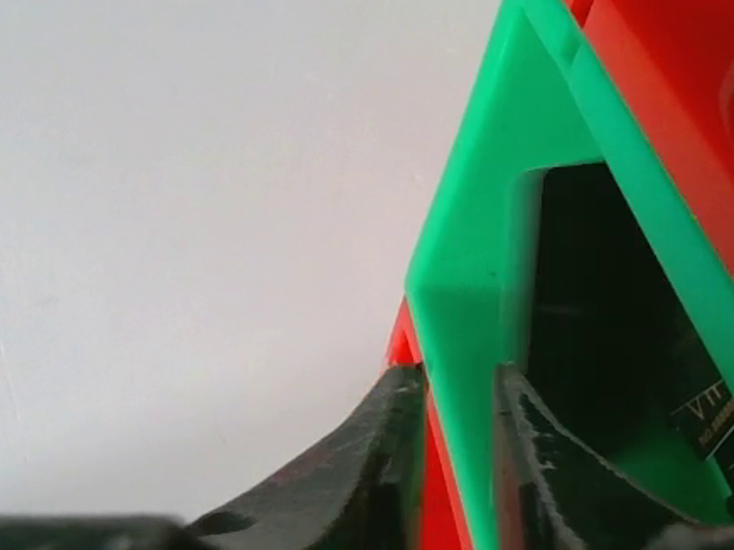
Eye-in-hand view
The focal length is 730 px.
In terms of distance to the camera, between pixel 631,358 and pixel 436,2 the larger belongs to pixel 436,2.
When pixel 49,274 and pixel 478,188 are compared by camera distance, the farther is pixel 49,274.
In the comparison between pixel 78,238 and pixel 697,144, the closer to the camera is pixel 697,144.
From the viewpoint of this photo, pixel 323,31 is 0.292 metres away.
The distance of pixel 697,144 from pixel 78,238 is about 0.289 metres.
